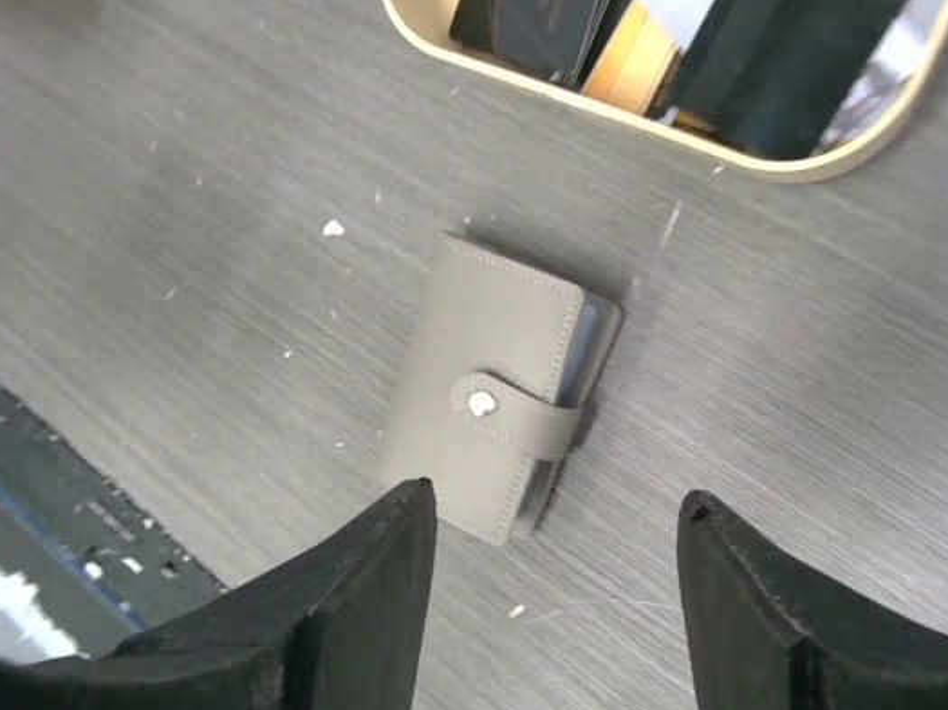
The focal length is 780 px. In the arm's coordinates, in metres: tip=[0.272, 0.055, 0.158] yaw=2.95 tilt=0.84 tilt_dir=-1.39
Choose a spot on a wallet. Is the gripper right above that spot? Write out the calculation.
Wallet: pixel (517, 329)
Where the gripper would land: (711, 421)
Offset right in the image ≈ -0.066 m
Offset up in the image ≈ 0.033 m
Image right, in the arm's axes = (cos(yaw), sin(yaw)) = (cos(2.95), sin(2.95)) = (-0.982, 0.190)
Image up, in the arm's axes = (-sin(yaw), cos(yaw)) = (-0.190, -0.982)
Move = offset right · image right + offset up · image up = -0.066 · (-0.982, 0.190) + 0.033 · (-0.190, -0.982) = (0.059, -0.045) m
Target = tip + move = (0.272, 0.055) + (0.059, -0.045) = (0.331, 0.010) m
Distance to move = √(0.059² + (-0.045)²) = 0.074 m
Lined up (within 0.02 m)? 0.074 ≥ 0.02, so no
